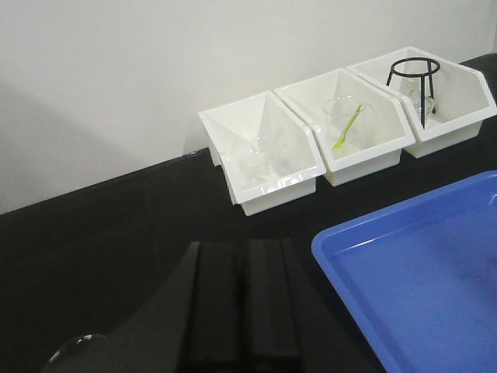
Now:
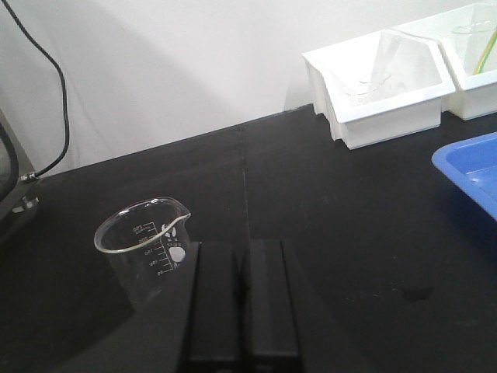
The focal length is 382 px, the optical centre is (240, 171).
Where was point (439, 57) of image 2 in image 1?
[313, 142]
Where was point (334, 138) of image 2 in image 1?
[233, 203]
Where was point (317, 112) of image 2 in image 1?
[215, 163]
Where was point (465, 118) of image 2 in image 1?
[334, 185]
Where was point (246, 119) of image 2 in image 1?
[148, 164]
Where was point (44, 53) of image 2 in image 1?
out of view
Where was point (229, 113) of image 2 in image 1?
[130, 160]
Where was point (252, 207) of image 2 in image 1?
hidden
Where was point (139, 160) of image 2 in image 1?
[39, 217]
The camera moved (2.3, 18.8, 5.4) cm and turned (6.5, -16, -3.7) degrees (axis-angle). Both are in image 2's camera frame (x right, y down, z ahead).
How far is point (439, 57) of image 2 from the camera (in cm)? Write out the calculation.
In image 1: (313, 142)
Lens distortion: small
Without the rotation = (313, 142) rotated by (-6.5, 16, 3.7) degrees = (433, 194)
Shift in y = 194 − 57 = 137 px
Pixels from centre = 194 − 171 = 23 px
Depth = (focal length × move down − pixels from centre × move ahead) / shift = (382 × 18.8 − 23 × 5.4) / 137 = (7181.6 − 124.2) / 137 = 7057.4 / 137 = 51.5 cm
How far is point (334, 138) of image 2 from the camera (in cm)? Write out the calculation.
In image 1: (233, 203)
Lens distortion: small
Without the rotation = (233, 203) rotated by (-6.5, 16, 3.7) degrees = (339, 252)
Shift in y = 252 − 138 = 114 px
Pixels from centre = 252 − 171 = 81 px
Depth = (focal length × move down − pixels from centre × move ahead) / shift = (382 × 18.8 − 81 × 5.4) / 114 = (7181.6 − 437.4) / 114 = 6744.2 / 114 = 59.2 cm
